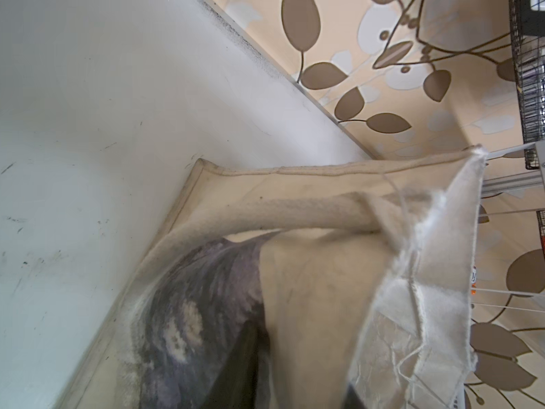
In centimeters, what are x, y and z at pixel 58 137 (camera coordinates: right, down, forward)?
(-22.3, -6.5, 25.0)

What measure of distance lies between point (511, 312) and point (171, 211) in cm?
90.5

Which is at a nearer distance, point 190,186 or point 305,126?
point 190,186

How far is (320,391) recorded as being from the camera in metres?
0.063

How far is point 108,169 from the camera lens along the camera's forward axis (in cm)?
27.1

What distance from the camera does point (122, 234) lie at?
10.61 inches

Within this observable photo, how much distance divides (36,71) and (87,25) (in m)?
0.082

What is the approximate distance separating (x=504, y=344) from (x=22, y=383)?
972 millimetres

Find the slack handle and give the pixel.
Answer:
(276, 215)

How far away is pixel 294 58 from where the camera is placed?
1.585ft

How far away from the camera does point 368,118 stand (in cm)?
58.9

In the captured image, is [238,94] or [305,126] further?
[305,126]

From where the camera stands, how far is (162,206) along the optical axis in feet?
0.985

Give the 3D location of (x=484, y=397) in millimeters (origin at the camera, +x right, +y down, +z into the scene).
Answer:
(588, 498, 597)

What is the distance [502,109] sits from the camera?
1.574ft

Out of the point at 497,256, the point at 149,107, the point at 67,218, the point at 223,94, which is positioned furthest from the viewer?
the point at 497,256

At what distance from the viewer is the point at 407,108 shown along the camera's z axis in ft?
1.754

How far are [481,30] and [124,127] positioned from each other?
1.863ft
